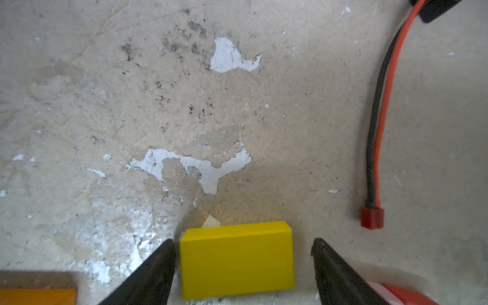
If a perception system reported the red plug's side relative to the gripper in the camera view without error, which side would it report, right or left? right
If this photo were flipped vertically, top to bottom, would the yellow block at pixel (236, 259) be on the left or right side of the red plug? left
